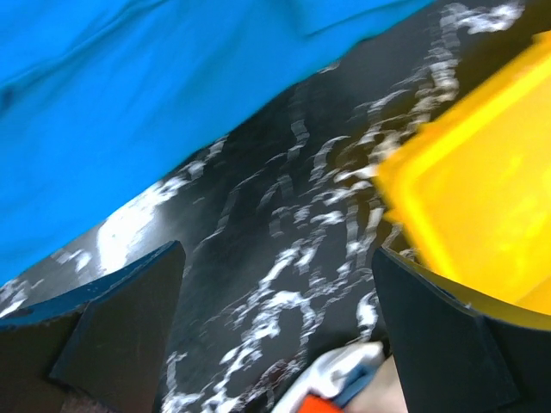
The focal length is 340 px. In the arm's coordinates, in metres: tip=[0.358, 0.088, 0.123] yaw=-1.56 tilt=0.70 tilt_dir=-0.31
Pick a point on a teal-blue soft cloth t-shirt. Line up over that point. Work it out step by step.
Teal-blue soft cloth t-shirt: at (117, 88)
Going straight down, the gripper lands at: (238, 206)
Gap right in the image ≈ -0.074 m
Gap up in the image ≈ 0.082 m
Image right, in the arm's axes = (cos(yaw), sin(yaw)) = (cos(-1.56), sin(-1.56)) = (0.011, -1.000)
Image up, in the arm's axes = (-sin(yaw), cos(yaw)) = (1.000, 0.011)
Move = gap right × image right + gap up × image up = -0.074 × (0.011, -1.000) + 0.082 × (1.000, 0.011) = (0.081, 0.075) m
Target = tip + move = (0.358, 0.088) + (0.081, 0.075) = (0.439, 0.163) m
Distance to move = √(0.081² + 0.075²) = 0.110 m
Lined up to begin with (within 0.02 m)? 0.110 ≥ 0.02, so no
